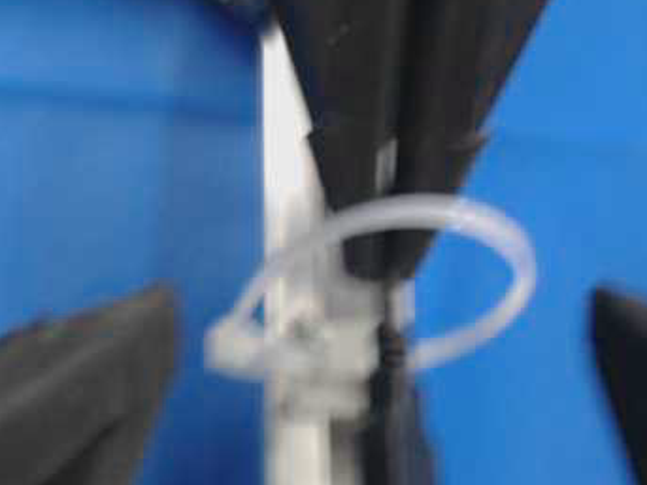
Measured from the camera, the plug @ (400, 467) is 17.1 cm away.
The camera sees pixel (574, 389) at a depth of 26.8 cm.
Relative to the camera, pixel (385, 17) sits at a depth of 17.3 cm.
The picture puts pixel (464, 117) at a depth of 18.4 cm.
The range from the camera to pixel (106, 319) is 13.5 cm.
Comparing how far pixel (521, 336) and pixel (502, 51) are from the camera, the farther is pixel (521, 336).
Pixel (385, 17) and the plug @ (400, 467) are 6.5 cm apart.
